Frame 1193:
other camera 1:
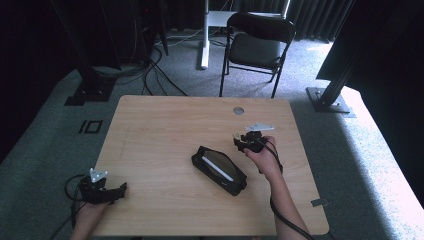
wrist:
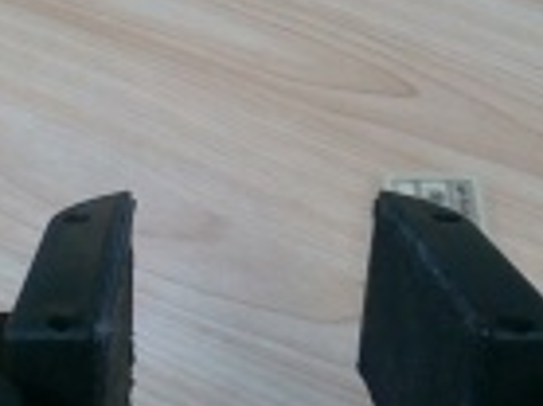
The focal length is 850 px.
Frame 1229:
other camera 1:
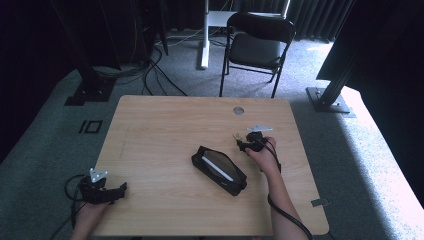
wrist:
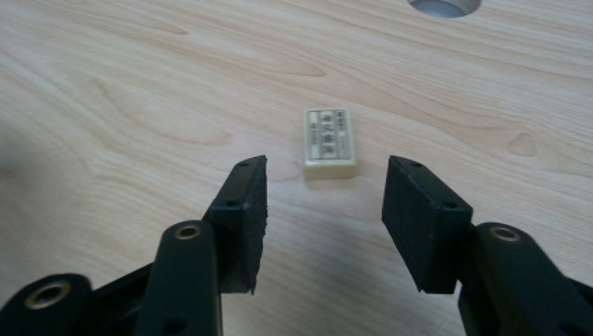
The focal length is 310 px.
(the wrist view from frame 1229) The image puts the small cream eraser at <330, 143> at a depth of 13 centimeters.
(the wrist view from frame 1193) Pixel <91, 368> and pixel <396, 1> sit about 20 centimeters from each other.
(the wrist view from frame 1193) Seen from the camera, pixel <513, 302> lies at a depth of 8 centimeters.
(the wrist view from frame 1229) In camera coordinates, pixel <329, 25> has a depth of 19 centimeters.
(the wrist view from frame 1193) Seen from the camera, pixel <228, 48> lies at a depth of 24 centimeters.
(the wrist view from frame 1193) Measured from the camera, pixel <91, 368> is 8 centimeters away.
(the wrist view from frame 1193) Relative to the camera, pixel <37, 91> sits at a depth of 23 centimeters.
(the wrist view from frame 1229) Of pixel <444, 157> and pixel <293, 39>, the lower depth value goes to pixel <444, 157>.
